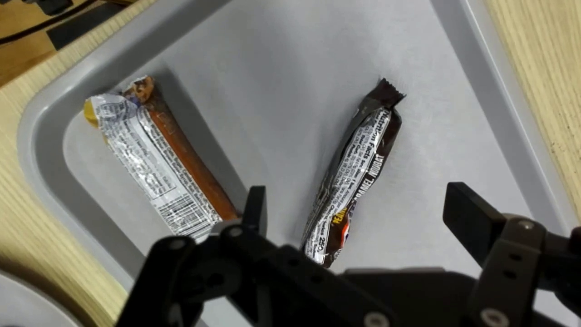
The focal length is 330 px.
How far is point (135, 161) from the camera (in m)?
0.205
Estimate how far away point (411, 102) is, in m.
0.220
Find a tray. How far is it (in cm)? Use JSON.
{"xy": [281, 113], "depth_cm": 22.3}
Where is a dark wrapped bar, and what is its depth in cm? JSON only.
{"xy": [349, 176], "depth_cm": 21.1}
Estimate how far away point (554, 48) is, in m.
0.211
